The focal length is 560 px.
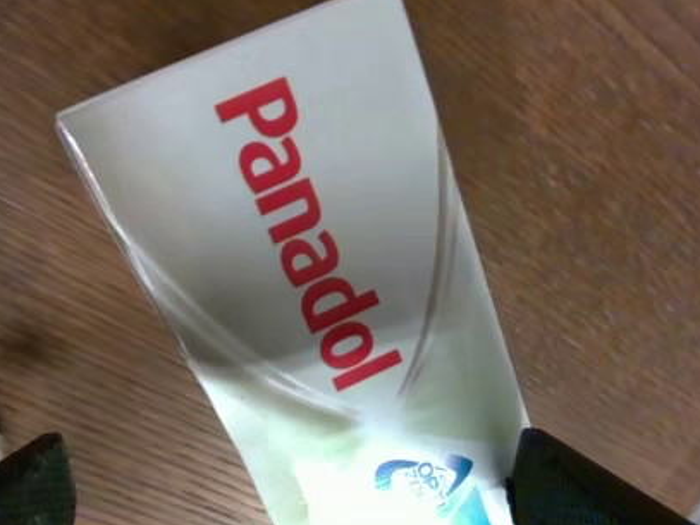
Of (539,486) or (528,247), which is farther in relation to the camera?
(528,247)

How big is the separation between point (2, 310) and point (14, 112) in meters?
0.038

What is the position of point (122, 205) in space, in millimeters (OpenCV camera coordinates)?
(-33, -8, 79)

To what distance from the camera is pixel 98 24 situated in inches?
3.76

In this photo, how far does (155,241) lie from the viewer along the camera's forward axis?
0.266ft

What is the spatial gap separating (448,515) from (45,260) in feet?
0.292

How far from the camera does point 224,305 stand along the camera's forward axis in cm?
8.5

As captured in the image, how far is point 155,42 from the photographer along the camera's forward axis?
98mm

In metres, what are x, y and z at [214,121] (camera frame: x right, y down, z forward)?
(-0.019, -0.020, 0.078)

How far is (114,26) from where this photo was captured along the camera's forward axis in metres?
0.096

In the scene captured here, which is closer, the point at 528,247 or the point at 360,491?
the point at 360,491

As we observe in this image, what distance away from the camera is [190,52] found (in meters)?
0.100

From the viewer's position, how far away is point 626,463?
0.143m

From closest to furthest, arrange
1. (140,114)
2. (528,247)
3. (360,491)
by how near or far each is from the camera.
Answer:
(140,114) < (360,491) < (528,247)

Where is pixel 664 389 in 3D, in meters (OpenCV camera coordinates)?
(0.076, 0.031, 0.141)

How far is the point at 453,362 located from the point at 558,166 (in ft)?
0.174

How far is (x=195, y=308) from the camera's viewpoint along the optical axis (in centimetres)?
8.5

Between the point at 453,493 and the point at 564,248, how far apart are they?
59 millimetres

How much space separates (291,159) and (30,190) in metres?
0.054

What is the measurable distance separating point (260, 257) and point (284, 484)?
1.60 inches

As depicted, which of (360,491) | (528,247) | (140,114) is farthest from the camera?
(528,247)

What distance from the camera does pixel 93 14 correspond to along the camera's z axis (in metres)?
0.095

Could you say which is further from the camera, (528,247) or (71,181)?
(528,247)
